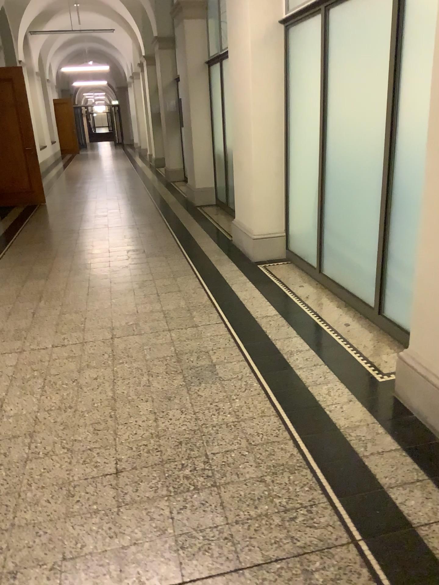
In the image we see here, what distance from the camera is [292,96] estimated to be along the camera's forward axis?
15.2 ft

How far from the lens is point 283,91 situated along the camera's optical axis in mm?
4602

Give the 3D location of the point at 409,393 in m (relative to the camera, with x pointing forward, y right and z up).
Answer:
(2.39, 0.93, -0.50)

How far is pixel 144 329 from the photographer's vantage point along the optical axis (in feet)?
11.6

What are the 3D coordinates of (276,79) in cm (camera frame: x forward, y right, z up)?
(442, 51, 192)

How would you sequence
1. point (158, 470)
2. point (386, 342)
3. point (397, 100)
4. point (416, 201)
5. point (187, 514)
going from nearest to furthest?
point (187, 514)
point (158, 470)
point (416, 201)
point (397, 100)
point (386, 342)

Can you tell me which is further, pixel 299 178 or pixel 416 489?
pixel 299 178

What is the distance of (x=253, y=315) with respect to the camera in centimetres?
367

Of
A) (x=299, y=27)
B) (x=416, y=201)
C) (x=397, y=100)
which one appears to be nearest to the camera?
(x=416, y=201)

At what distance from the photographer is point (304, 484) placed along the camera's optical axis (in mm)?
1991

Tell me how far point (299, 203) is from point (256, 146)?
696 millimetres

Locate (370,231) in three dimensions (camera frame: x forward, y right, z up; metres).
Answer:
(3.30, 1.02, 0.41)

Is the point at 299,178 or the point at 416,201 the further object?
the point at 299,178

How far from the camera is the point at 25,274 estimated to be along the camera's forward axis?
16.1ft

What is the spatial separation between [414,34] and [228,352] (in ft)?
6.88

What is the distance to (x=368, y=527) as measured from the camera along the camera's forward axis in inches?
69.4

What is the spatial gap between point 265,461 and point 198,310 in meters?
1.81

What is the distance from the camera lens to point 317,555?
167cm

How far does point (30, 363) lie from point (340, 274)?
243cm

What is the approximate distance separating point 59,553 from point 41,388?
1.24 meters

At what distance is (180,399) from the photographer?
104 inches

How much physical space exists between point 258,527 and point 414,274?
1.36 metres

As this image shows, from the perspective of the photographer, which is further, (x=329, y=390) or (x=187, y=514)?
(x=329, y=390)
